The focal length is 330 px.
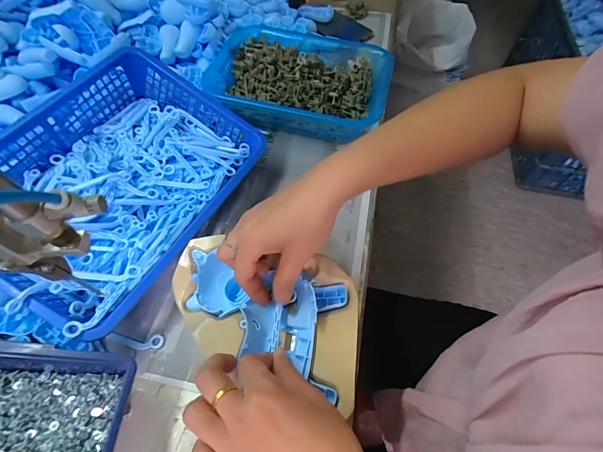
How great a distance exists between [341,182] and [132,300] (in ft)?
0.744

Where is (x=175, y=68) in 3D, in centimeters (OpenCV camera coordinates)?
(-19.5, -24.5, 51.4)

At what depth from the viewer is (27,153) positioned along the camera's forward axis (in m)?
0.359

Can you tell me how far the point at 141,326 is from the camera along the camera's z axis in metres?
0.345

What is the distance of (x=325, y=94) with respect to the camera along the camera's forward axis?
0.501m

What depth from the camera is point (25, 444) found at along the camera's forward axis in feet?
0.876

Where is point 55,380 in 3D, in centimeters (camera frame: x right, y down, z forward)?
(-21.4, 13.5, 28.8)

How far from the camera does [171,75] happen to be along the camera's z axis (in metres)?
0.414

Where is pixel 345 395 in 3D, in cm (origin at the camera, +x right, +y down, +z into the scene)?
(3.8, 14.5, 28.3)

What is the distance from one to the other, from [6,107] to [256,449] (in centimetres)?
51.6

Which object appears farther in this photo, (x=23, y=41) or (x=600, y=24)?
(x=600, y=24)

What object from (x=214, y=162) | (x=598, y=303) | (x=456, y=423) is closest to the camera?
(x=598, y=303)

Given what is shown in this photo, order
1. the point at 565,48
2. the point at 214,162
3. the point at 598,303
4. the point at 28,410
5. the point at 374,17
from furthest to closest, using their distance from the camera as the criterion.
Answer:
1. the point at 565,48
2. the point at 374,17
3. the point at 214,162
4. the point at 28,410
5. the point at 598,303

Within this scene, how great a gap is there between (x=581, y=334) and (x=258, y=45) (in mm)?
533

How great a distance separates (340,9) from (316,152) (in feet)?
1.299

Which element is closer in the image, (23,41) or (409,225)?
(23,41)

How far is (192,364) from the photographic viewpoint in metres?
0.326

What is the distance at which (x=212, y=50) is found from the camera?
1.736 ft

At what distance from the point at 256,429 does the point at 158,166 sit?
1.021 feet

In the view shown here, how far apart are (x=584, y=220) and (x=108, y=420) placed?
1.587m

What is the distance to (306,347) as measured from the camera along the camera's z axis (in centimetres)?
30.5

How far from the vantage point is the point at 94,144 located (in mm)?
399

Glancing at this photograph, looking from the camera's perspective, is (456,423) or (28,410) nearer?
(28,410)
